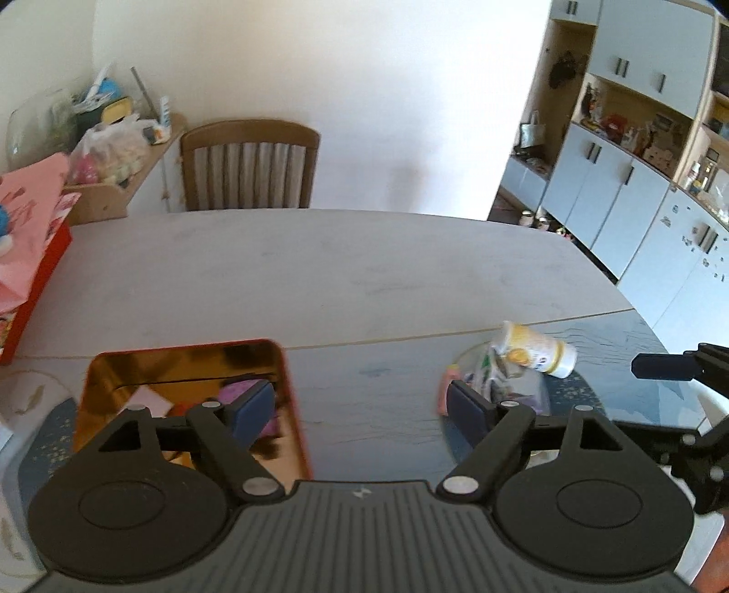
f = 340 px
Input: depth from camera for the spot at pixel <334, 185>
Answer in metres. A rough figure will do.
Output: 1.2 meters.
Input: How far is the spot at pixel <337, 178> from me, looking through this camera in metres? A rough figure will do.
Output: 1.2 meters.
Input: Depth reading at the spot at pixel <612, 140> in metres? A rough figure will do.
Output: 1.8 meters.
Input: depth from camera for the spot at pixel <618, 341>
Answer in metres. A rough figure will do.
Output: 0.5 meters.
